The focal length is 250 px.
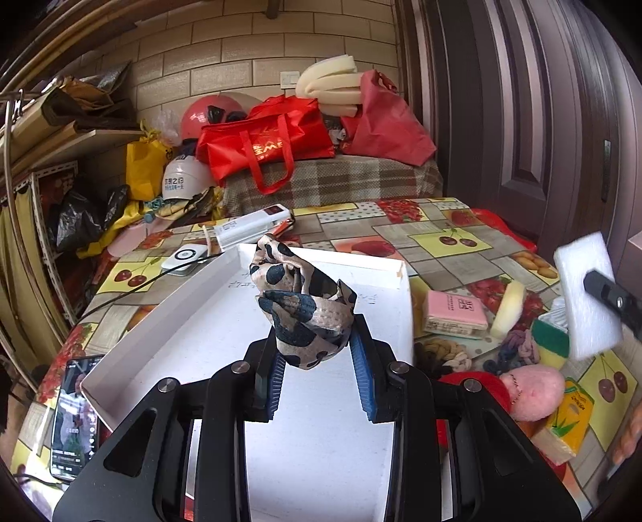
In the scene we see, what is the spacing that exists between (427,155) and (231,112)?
66.5cm

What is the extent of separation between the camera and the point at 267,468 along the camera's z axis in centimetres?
12.4

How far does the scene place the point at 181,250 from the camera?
1.345 ft

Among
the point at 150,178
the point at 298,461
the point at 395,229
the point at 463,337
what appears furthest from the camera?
the point at 150,178

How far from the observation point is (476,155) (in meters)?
0.740

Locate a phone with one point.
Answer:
(74, 418)

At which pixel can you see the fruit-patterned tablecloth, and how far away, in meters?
(441, 237), 0.458 meters

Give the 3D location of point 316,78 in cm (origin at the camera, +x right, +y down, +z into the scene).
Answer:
(-0.3, -60.4, 64.8)

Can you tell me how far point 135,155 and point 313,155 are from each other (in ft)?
1.988

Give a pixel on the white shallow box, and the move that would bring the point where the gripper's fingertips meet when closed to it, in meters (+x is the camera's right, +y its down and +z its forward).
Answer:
[200,321], offset (-0.138, 0.035, 0.134)

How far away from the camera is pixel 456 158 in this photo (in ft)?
2.409

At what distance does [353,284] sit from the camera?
0.329 meters

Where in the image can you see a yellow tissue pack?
(569, 418)

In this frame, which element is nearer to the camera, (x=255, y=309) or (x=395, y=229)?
(x=255, y=309)

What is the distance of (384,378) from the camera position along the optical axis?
0.075 meters

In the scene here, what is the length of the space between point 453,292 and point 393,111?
25.40 inches

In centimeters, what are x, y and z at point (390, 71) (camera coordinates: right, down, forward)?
(34.5, -90.2, 87.1)

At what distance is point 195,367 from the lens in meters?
0.202

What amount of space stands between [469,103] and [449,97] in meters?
0.098

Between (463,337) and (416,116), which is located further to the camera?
(416,116)

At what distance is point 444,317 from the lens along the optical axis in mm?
226

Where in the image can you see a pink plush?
[533, 394]

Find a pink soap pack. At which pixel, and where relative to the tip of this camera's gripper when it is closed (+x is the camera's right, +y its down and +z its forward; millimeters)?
[455, 313], offset (145, 18, 95)
